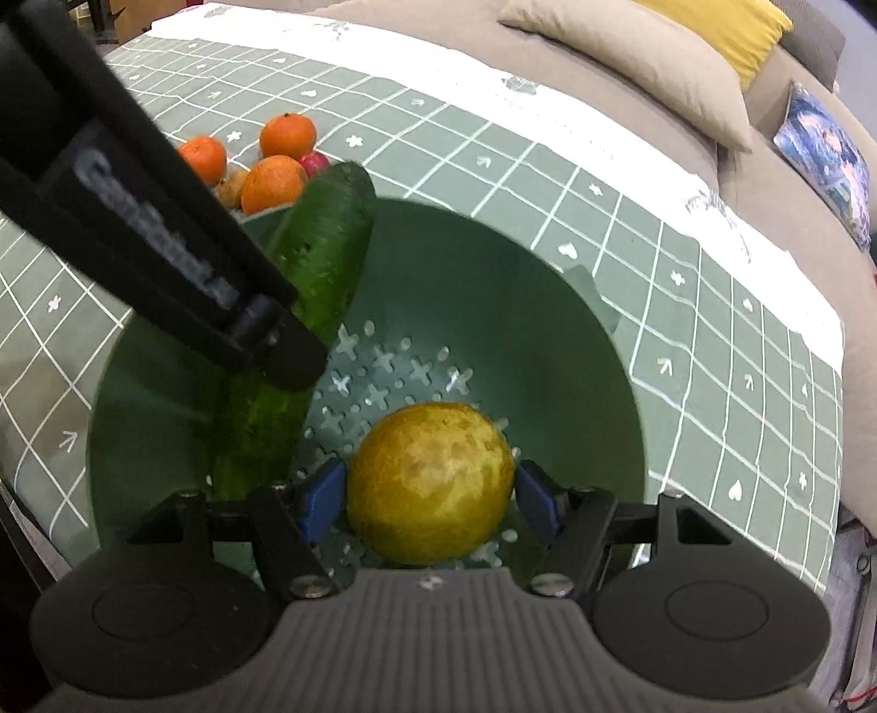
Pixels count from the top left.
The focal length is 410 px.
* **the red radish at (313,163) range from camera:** 9.6 inches
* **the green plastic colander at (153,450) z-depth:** 5.1 inches
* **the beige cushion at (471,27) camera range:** 18.3 inches
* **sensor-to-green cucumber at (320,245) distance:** 5.0 inches
